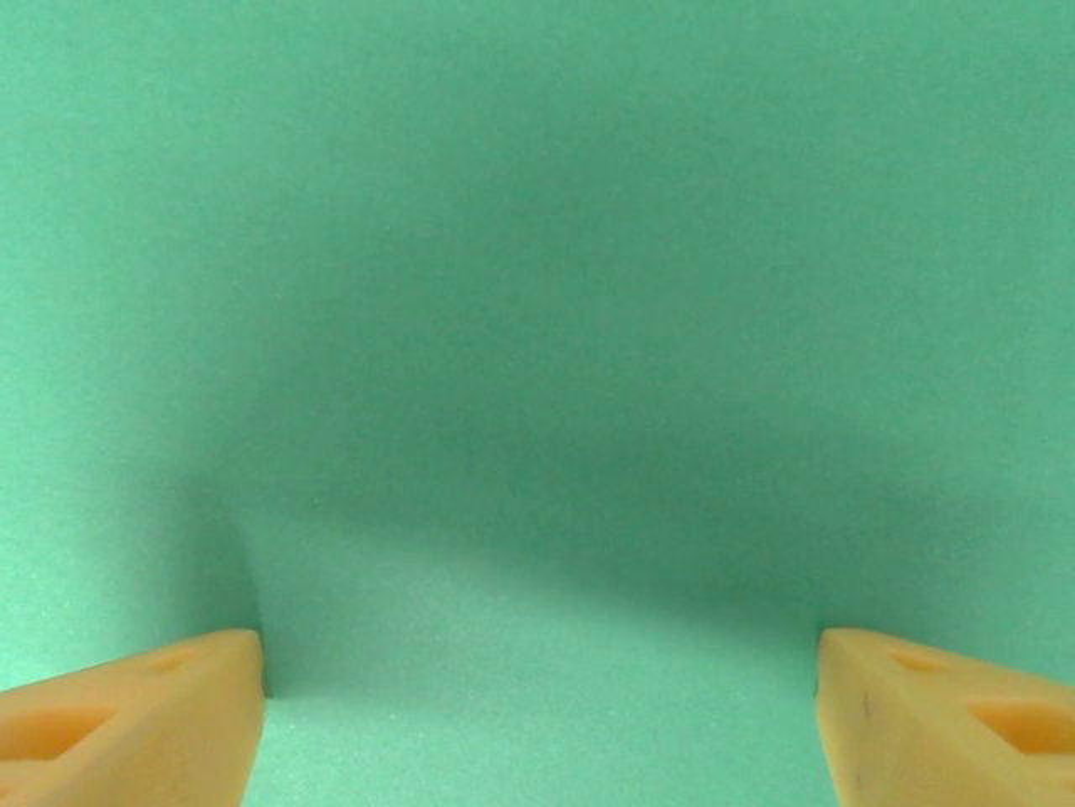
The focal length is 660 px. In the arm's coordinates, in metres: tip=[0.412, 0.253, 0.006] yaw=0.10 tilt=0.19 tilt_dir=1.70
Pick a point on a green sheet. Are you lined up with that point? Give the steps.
Green sheet: at (534, 360)
Spot straight below the gripper: (542, 660)
Error right in the image ≈ -0.001 m
Error up in the image ≈ 0.044 m
Image right, in the arm's axes = (cos(yaw), sin(yaw)) = (cos(0.10), sin(0.10)) = (0.995, 0.100)
Image up, in the arm's axes = (-sin(yaw), cos(yaw)) = (-0.100, 0.995)
Move = error right · image right + error up · image up = -0.001 · (0.995, 0.100) + 0.044 · (-0.100, 0.995) = (-0.005, 0.044) m
Goal = tip + move = (0.412, 0.253) + (-0.005, 0.044) = (0.407, 0.297) m
Distance to move = √((-0.005)² + 0.044²) = 0.044 m
Lined up (within 0.02 m)? 0.044 ≥ 0.02, so no
